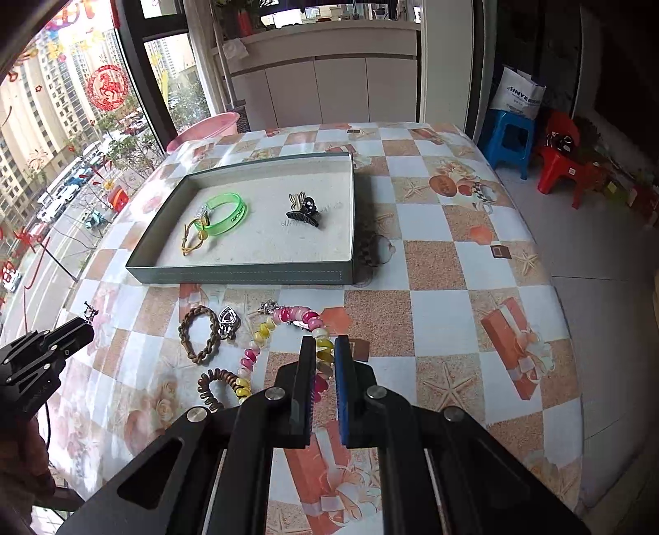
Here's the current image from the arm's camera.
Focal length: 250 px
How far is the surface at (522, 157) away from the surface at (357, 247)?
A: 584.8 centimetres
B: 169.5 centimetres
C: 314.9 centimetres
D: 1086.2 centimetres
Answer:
B: 169.5 centimetres
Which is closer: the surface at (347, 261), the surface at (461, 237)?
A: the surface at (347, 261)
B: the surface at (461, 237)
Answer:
A: the surface at (347, 261)
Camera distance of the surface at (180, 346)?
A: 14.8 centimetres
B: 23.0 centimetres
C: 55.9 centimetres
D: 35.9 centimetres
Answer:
B: 23.0 centimetres
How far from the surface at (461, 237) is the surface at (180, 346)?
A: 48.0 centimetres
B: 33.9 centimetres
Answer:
B: 33.9 centimetres
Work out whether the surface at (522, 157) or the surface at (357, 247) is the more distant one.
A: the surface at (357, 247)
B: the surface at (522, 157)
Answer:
B: the surface at (522, 157)
